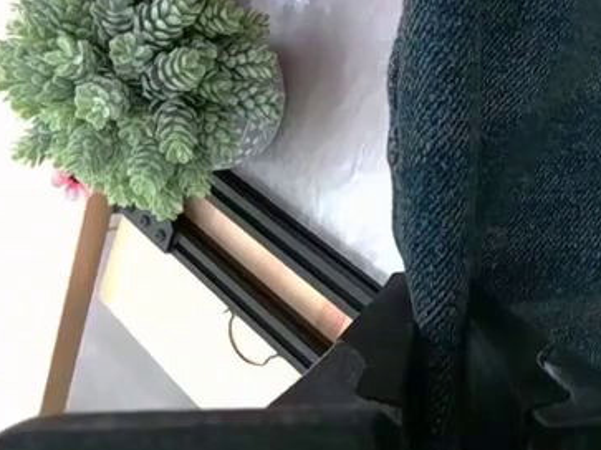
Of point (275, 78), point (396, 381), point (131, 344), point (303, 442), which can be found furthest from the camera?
point (131, 344)

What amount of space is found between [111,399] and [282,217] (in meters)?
0.283

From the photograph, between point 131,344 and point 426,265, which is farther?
point 131,344

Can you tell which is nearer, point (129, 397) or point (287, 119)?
point (287, 119)

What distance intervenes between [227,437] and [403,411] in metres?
0.028

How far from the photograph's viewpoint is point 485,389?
70 mm

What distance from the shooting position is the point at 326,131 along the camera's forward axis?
0.341m

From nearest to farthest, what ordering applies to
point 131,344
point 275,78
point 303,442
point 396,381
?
point 303,442 → point 396,381 → point 275,78 → point 131,344

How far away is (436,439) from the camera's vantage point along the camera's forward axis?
0.276ft

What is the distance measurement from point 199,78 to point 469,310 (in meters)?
0.211

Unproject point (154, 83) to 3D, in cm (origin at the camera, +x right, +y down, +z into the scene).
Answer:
(-6.8, -6.8, 26.6)

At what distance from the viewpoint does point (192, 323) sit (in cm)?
44.0

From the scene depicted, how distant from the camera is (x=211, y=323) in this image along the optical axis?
1.397 feet

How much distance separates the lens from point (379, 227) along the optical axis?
322 millimetres

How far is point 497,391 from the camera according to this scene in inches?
2.55

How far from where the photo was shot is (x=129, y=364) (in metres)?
0.505

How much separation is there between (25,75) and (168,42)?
71 mm

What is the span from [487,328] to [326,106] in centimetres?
27.8

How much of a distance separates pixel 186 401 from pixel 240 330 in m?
0.099

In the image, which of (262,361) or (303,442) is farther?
(262,361)

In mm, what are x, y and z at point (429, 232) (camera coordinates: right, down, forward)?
(20, 1, 81)

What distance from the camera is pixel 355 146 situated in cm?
32.9

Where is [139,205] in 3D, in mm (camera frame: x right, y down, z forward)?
(-85, -11, 306)
